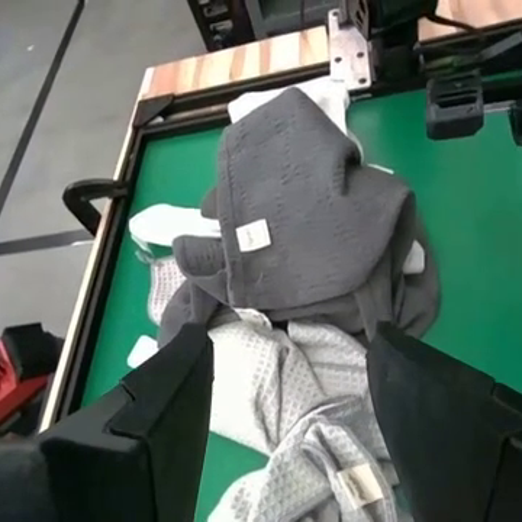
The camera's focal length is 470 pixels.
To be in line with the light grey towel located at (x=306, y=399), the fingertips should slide 41 millimeters to the right.
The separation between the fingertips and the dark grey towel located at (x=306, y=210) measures 298 millimeters.
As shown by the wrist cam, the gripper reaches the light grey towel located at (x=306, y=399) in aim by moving down.
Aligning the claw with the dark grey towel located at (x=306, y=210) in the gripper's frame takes 41 millimeters to the right and 37 millimeters down.
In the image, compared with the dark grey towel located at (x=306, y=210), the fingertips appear lower.
